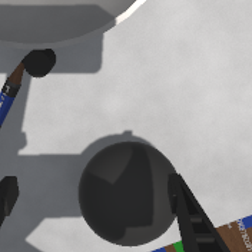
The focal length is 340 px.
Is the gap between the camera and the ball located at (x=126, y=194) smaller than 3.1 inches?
No.
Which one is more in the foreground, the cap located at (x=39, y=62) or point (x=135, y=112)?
The cap located at (x=39, y=62).
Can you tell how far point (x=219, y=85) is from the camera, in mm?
231 millimetres.
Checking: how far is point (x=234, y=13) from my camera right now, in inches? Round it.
8 inches.
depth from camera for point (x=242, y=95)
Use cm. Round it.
23 centimetres.
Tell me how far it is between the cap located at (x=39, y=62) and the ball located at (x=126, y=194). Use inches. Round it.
4 inches.
